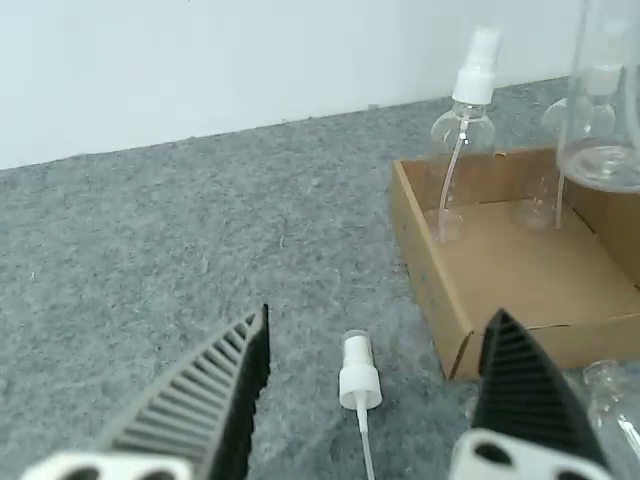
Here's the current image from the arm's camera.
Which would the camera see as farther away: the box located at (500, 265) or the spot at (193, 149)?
The spot at (193, 149)

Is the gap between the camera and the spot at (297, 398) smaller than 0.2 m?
Nope

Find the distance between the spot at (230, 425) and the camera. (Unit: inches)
3.4 in

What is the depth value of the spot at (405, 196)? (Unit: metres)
0.328 m

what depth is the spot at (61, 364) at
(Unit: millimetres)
292 mm

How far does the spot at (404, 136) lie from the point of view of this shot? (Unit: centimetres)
48.7 cm

